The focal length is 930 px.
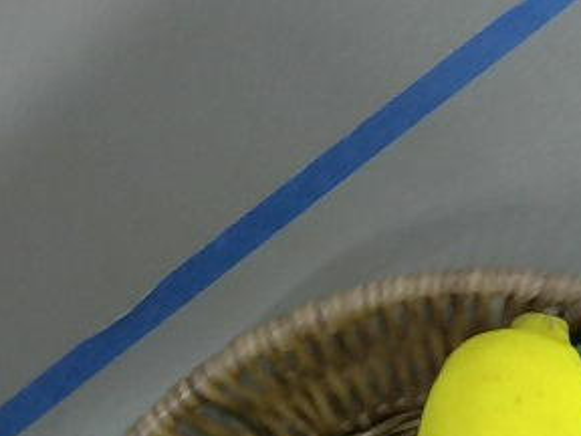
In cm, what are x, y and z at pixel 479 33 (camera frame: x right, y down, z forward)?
(5.7, -5.7, 28.1)

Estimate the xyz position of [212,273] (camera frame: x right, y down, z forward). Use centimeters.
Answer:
(-2.3, 1.7, 29.2)

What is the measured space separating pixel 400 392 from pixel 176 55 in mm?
122

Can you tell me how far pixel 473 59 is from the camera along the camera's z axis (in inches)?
11.08

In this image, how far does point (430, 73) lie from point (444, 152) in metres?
0.024

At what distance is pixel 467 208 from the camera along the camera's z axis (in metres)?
0.283

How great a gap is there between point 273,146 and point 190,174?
0.087 ft

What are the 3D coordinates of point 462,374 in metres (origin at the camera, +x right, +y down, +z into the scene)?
(0.031, 0.029, 0.167)

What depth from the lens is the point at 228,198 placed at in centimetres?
29.1

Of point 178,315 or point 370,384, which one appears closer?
point 370,384

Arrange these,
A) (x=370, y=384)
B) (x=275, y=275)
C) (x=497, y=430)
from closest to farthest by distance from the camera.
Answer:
(x=497, y=430), (x=370, y=384), (x=275, y=275)

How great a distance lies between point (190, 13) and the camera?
290 mm

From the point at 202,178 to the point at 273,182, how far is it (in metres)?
0.021

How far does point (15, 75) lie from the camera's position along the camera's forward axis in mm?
296

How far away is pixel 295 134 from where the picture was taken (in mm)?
288

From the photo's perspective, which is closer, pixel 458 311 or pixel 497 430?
pixel 497 430

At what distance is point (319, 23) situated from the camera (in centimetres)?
28.6

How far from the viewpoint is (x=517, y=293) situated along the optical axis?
9.52 inches

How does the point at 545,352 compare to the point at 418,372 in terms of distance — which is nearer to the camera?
the point at 545,352

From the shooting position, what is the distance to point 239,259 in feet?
0.955

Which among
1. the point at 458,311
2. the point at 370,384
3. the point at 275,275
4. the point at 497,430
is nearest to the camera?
the point at 497,430

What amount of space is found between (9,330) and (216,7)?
0.117m
